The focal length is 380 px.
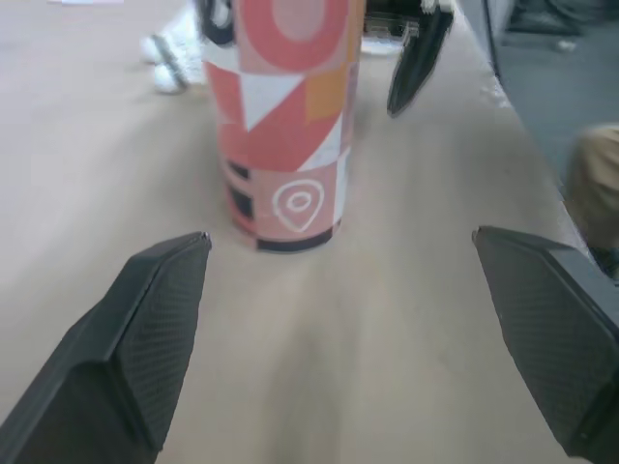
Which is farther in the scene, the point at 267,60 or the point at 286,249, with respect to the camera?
the point at 286,249

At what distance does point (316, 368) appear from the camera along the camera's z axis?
0.514ft

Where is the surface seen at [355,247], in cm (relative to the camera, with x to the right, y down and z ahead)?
(2.4, 1.1, 20.9)

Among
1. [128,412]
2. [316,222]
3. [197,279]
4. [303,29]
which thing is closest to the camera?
[128,412]

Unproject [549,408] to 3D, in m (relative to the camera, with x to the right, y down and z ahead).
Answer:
(0.046, 0.035, 0.073)

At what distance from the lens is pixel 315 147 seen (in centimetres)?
17.0

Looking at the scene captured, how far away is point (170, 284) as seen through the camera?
0.075 meters

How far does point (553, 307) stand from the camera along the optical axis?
2.74 inches

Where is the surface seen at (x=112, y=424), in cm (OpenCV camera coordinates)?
(-3.2, 3.2, 6.0)

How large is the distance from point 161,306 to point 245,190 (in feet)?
0.389

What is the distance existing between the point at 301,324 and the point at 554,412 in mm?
113

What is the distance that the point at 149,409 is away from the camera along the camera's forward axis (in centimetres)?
6.5

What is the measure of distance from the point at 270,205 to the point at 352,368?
8.3 centimetres

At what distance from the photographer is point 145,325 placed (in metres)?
0.065

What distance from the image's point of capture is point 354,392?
5.89 inches

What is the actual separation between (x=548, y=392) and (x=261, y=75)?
134mm

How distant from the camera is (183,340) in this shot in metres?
0.081

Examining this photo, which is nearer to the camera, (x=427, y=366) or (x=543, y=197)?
(x=427, y=366)

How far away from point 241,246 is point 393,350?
95mm

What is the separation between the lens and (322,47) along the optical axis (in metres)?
0.144

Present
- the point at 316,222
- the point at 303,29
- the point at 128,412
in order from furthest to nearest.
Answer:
1. the point at 316,222
2. the point at 303,29
3. the point at 128,412

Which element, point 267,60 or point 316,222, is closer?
point 267,60
